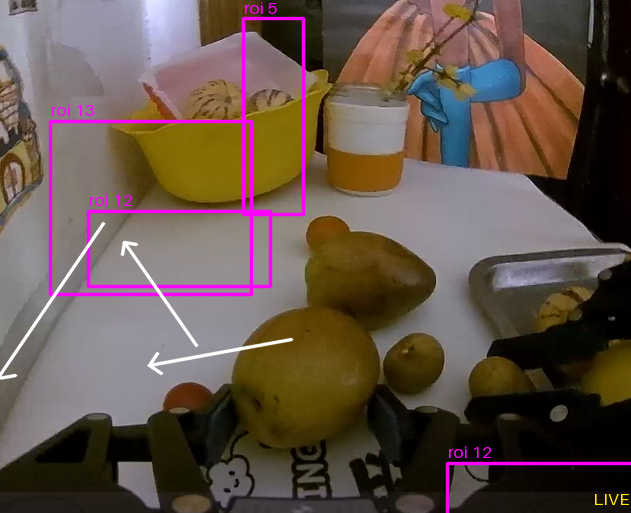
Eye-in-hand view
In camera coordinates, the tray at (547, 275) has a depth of 0.250 metres.
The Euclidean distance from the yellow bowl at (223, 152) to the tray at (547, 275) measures 0.272 metres.
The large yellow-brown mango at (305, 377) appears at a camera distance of 0.126 metres.
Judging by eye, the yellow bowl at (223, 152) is 0.299 metres from the camera.
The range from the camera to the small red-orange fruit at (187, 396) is 0.146 metres.
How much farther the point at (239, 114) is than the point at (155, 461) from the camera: 0.213 metres.
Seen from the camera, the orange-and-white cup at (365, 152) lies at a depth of 0.353 metres.
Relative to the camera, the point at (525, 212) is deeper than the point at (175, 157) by 0.061 metres.
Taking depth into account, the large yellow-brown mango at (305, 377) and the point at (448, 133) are 0.710 metres apart.
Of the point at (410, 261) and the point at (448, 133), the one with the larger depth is the point at (448, 133).
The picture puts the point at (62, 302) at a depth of 0.223 metres.
